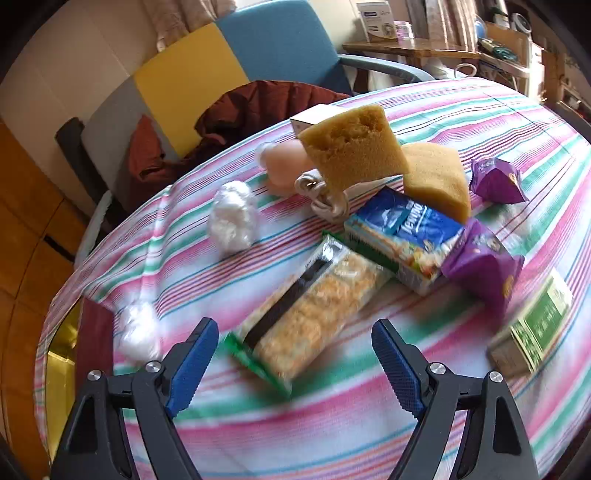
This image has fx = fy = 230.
| the snack bar @ (310,316)-the cotton ball @ (233,218) closer to camera | The snack bar. |
| the big sponge @ (354,148)-the purple pouch @ (483,265) closer to camera | The purple pouch. |
| the spot at pixel (405,404)-the small sponge @ (436,177) closer to camera | The spot at pixel (405,404). |
| the striped tabletop @ (333,424)-the blue packet @ (402,236) closer to camera | The striped tabletop. |
